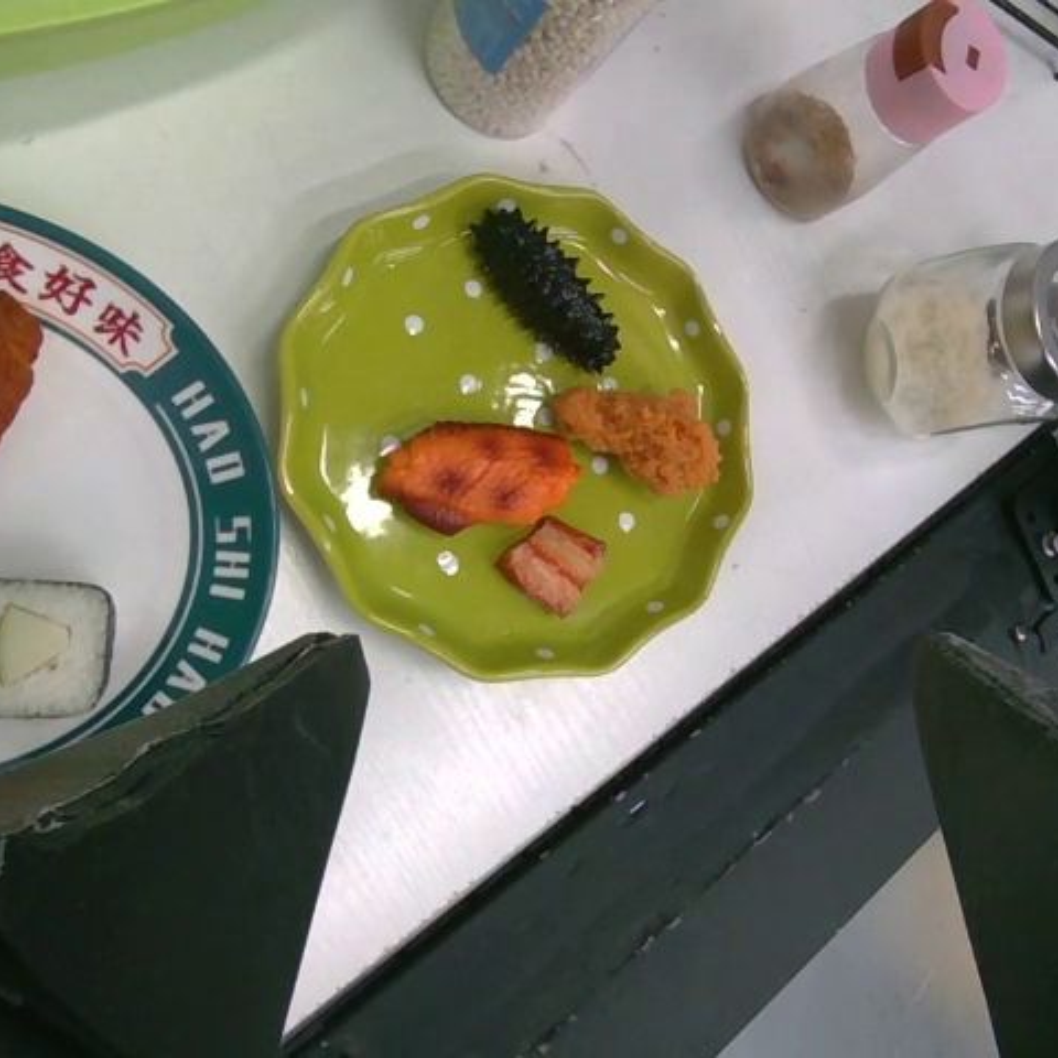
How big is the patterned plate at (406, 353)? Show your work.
Physical size: about 19.1 cm
Edge pixels: (515, 181), (515, 677)
Size in pixels = 677 - 181 = 496 px
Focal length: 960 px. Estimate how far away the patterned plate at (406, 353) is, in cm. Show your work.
Distance = focal length * physical size / size in pixels = 960 * 19.1 / 496 = 37.0 cm
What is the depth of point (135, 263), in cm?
32.4
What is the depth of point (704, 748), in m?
0.426
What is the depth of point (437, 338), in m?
0.366
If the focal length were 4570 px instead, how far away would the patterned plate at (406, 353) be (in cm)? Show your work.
Distance = focal length * physical size / size in pixels = 4570 * 19.1 / 496 = 176.0 cm
